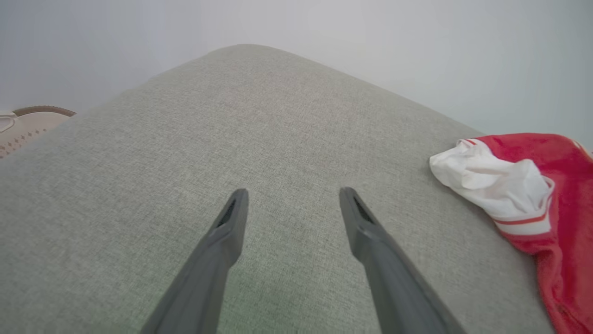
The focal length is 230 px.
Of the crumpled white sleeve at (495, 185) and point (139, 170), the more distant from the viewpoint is the crumpled white sleeve at (495, 185).
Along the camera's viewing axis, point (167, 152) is 19.3 cm out.
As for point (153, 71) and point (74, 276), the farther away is point (153, 71).
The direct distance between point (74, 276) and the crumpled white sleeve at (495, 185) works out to 33.1 cm.
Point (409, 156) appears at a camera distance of 25.3 cm.
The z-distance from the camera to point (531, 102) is 48.8 cm.
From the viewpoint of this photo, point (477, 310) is 16.0 cm away.
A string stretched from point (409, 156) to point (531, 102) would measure 48.8 cm.
